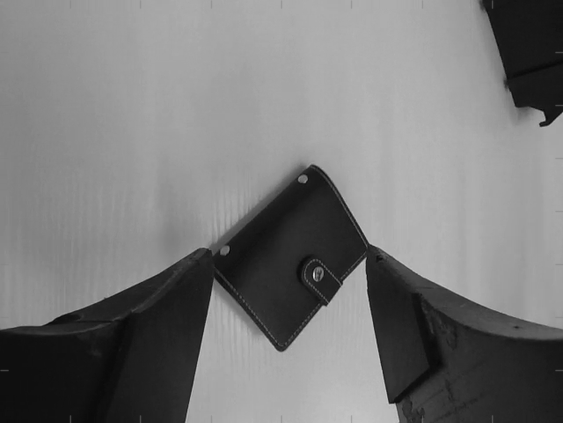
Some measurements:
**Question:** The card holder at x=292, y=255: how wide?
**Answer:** 103 millimeters.

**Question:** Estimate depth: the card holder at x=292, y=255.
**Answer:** 229 millimeters.

